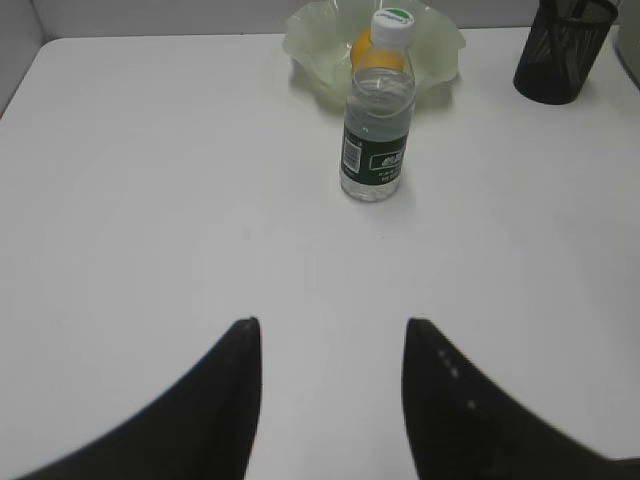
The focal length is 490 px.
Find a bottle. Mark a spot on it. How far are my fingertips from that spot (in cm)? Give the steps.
Where the fingertips would meet: at (331, 367), depth ≈ 12.0 cm
Bottle: at (378, 115), depth ≈ 40.0 cm
Forward = object depth − fingertip depth = 40.0 − 12.0 = 28.0 cm
Right of the fingertips ≈ 4.5 cm
Down from the fingertips ≈ -12.2 cm
Straight-line distance = √(forward² + right² + down²) = √(28.0² + 4.5² + (-12.2)²) = 30.9 cm
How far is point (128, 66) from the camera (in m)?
0.616
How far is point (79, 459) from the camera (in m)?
0.065
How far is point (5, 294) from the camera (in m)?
0.396
